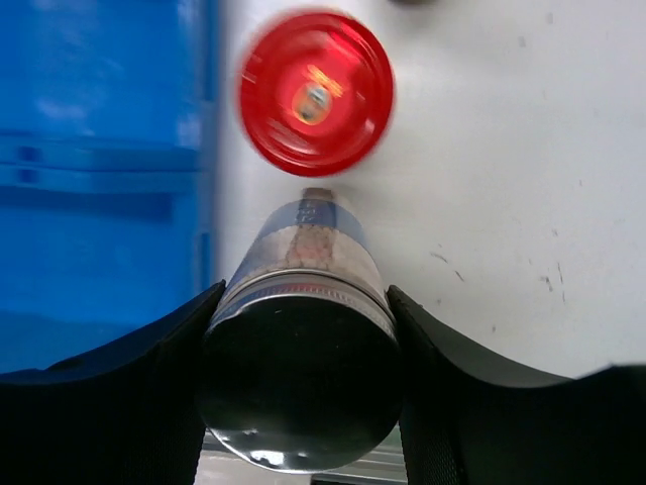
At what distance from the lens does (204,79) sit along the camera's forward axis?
24.8 cm

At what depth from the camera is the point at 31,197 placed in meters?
0.31

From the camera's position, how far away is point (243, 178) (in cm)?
30.2

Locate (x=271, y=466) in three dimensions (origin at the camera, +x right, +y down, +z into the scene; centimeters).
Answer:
(-1.4, 6.0, 10.9)

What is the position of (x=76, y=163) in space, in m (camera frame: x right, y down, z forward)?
(-0.122, -0.042, 0.194)

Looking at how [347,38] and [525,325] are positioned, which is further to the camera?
[525,325]

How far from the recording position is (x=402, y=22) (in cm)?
27.2

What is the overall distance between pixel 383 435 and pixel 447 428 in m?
0.04

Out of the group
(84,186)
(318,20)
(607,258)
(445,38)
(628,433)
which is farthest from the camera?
(607,258)

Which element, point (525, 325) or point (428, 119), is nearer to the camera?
point (428, 119)

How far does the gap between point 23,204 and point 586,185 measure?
43.6 centimetres

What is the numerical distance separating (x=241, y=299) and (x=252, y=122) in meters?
0.09

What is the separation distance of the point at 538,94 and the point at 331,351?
26.9 centimetres

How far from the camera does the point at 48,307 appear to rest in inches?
13.12

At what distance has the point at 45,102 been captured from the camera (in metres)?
0.29

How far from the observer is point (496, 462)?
61 millimetres

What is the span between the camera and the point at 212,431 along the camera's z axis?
0.352 feet
